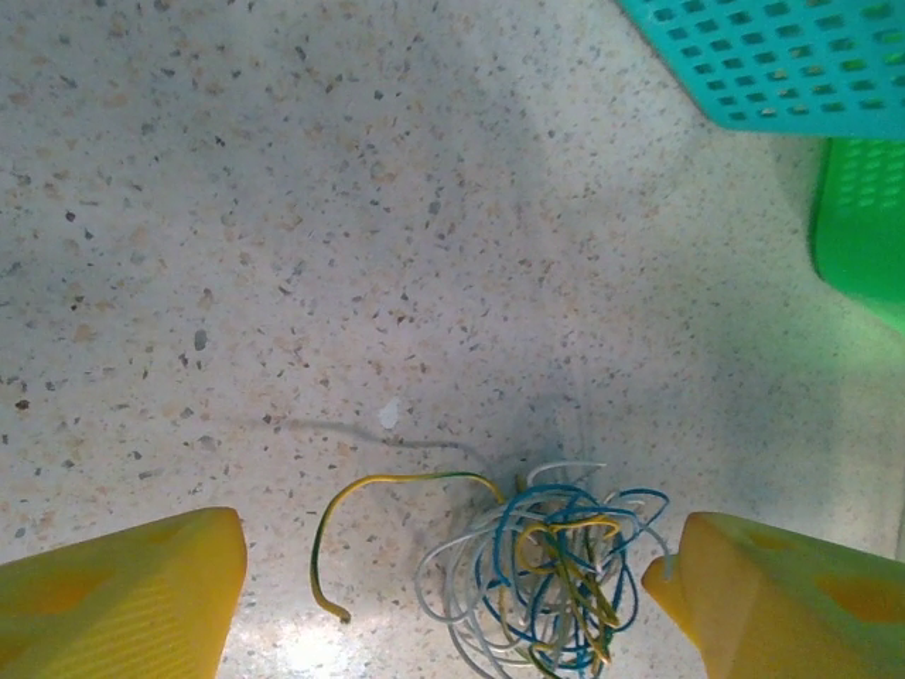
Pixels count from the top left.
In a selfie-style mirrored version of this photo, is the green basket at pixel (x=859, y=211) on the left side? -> Yes
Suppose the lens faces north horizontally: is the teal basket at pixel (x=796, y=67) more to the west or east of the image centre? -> East
